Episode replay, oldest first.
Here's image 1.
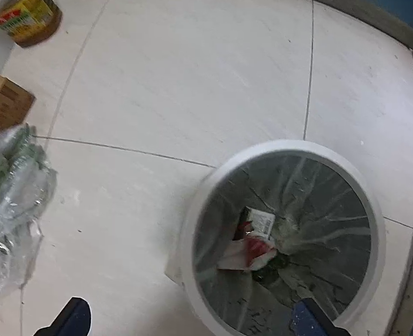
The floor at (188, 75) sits 57 cm from the camera.
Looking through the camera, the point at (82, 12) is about 62 cm away.
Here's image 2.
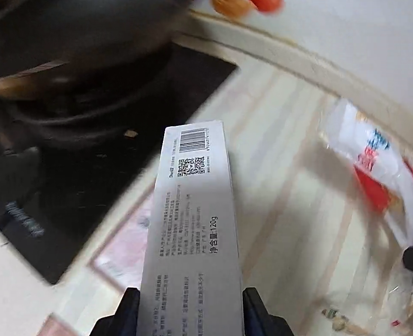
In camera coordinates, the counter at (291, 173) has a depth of 31 cm.
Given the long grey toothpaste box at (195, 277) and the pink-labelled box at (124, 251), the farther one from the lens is the pink-labelled box.
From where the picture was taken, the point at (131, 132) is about 32 cm away.
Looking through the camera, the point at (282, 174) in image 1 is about 33 cm away.
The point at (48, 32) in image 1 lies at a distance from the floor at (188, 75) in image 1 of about 46 cm.
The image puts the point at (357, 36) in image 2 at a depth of 33 cm.
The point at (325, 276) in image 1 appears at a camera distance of 33 cm.
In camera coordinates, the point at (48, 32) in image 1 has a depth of 59 cm.
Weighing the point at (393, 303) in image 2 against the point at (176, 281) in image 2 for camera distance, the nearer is the point at (176, 281) in image 2.
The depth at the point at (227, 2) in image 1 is 62 cm.
